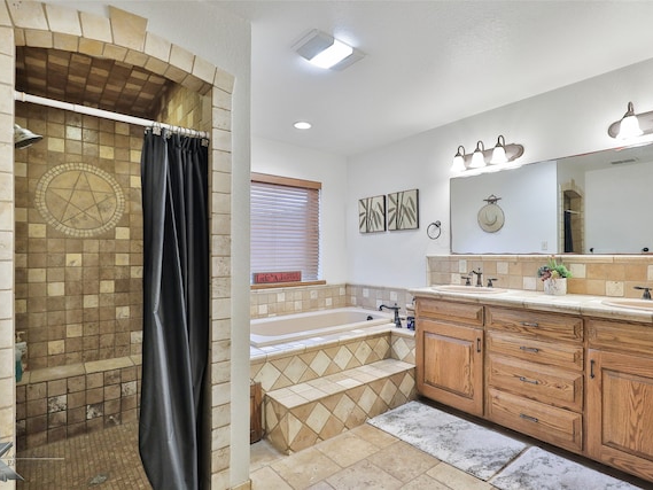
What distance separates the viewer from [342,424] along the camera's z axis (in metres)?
2.50

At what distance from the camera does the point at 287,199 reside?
409 cm

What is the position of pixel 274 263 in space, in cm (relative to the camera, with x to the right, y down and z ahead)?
(-56, 20, 399)

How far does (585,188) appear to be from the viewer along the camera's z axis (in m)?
2.57

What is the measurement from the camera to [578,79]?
2539 millimetres

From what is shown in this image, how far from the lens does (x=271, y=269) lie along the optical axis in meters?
3.95

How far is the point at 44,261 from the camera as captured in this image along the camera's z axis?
2558mm

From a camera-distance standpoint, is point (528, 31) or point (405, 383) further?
point (405, 383)

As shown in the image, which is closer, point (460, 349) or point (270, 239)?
point (460, 349)

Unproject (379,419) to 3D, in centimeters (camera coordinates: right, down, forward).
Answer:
(38, 126, 265)

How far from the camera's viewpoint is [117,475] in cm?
208

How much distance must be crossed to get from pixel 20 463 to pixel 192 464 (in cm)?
123

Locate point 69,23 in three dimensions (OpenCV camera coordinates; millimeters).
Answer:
(-980, -846, 1432)

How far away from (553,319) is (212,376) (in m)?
1.94

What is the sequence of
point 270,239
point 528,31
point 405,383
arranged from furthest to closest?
point 270,239
point 405,383
point 528,31

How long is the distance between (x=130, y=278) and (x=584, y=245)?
132 inches

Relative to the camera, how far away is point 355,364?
295 centimetres

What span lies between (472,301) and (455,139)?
1623 millimetres

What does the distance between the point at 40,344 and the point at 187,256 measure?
62.6 inches

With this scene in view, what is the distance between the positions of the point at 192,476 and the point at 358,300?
9.32ft

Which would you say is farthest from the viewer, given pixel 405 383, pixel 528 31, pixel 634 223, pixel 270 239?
pixel 270 239

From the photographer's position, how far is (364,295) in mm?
4294

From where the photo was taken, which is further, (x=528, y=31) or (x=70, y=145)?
(x=70, y=145)
